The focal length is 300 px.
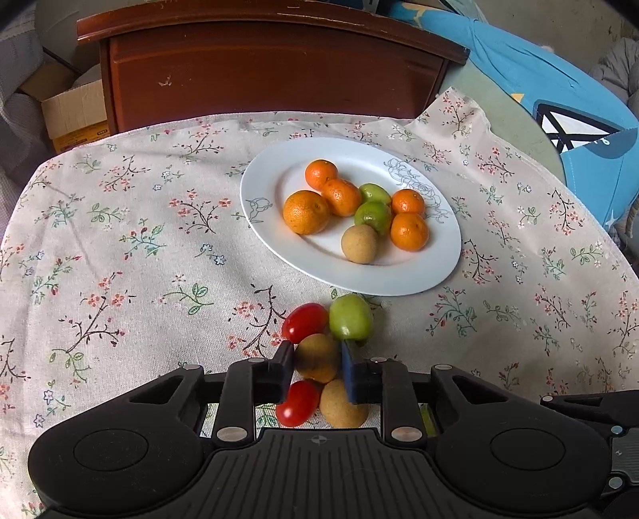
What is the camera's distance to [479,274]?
0.810 ft

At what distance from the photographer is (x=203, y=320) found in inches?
6.87

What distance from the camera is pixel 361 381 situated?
0.102 meters

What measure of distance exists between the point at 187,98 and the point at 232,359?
0.283m

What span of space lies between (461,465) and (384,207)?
20.6 cm

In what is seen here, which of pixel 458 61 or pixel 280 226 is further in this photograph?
pixel 458 61

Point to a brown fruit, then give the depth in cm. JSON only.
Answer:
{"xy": [317, 357], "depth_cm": 14.2}

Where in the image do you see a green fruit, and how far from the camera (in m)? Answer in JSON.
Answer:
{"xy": [350, 316], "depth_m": 0.173}

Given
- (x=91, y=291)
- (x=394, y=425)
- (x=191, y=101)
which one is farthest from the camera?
(x=191, y=101)

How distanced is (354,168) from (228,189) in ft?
0.438

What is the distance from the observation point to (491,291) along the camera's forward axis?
23.7 centimetres

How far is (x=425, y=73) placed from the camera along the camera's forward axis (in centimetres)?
33.9

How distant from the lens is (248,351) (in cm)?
17.0

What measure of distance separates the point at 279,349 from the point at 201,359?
0.057 metres

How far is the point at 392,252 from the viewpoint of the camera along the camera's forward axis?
0.769 feet

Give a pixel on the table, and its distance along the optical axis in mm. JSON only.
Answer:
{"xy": [119, 248], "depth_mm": 191}

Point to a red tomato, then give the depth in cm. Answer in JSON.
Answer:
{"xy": [304, 321], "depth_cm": 17.1}

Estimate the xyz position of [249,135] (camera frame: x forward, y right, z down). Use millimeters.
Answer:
(290, -77, -152)

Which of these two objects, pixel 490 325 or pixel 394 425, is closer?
pixel 394 425

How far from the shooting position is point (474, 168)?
36.4 centimetres

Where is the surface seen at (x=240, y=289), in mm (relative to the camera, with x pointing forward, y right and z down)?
(190, -52, 9)
